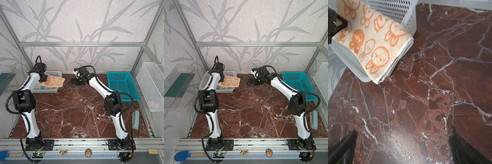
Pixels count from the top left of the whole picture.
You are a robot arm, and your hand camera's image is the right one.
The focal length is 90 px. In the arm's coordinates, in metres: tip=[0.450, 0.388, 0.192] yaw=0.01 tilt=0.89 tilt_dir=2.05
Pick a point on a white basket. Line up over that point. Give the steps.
White basket: at (351, 60)
Going straight down, the gripper lands at: (433, 121)
Gap right in the picture ≈ -0.249 m
Gap up in the picture ≈ 0.190 m
Picture right, in the arm's axes = (cos(yaw), sin(yaw)) = (cos(0.01), sin(0.01)) = (1.000, 0.010)
Picture up, in the arm's axes = (-sin(yaw), cos(yaw)) = (-0.010, 1.000)
Move = gap right × picture right + gap up × picture up = -0.249 × (1.000, 0.010) + 0.190 × (-0.010, 1.000) = (-0.251, 0.188) m
Target = tip + move = (0.450, 0.388) + (-0.251, 0.188) = (0.199, 0.576) m
Length of the move = √((-0.251)² + 0.188²) = 0.314 m
Lined up to begin with (within 0.02 m)? 0.314 ≥ 0.02, so no
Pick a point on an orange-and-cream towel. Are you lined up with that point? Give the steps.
Orange-and-cream towel: at (373, 42)
Going straight down, the gripper lands at: (433, 121)
Gap right in the picture ≈ -0.109 m
Gap up in the picture ≈ 0.184 m
Picture right, in the arm's axes = (cos(yaw), sin(yaw)) = (cos(0.01), sin(0.01)) = (1.000, 0.010)
Picture up, in the arm's axes = (-sin(yaw), cos(yaw)) = (-0.010, 1.000)
Move = gap right × picture right + gap up × picture up = -0.109 × (1.000, 0.010) + 0.184 × (-0.010, 1.000) = (-0.111, 0.183) m
Target = tip + move = (0.450, 0.388) + (-0.111, 0.183) = (0.339, 0.571) m
Length of the move = √((-0.111)² + 0.183²) = 0.214 m
Lined up (within 0.02 m)? 0.214 ≥ 0.02, so no
